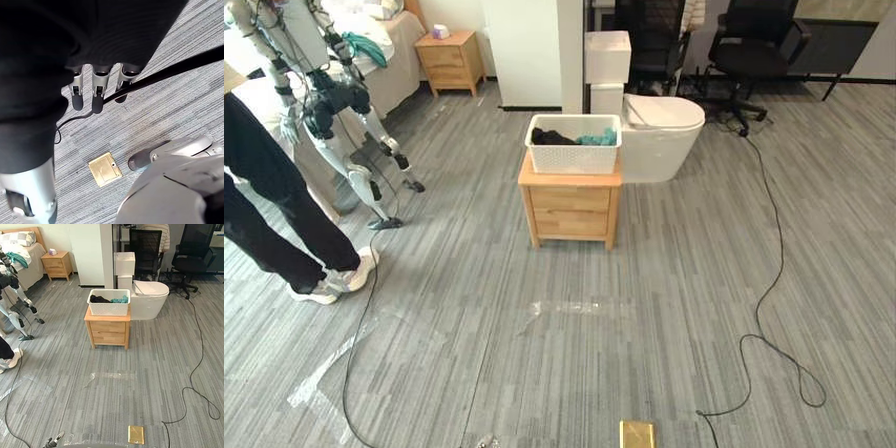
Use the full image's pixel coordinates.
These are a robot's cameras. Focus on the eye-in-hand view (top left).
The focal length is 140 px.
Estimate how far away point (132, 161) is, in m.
0.555
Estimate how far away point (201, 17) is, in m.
0.535
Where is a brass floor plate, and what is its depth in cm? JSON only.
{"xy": [105, 169], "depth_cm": 58.3}
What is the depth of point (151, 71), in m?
0.562
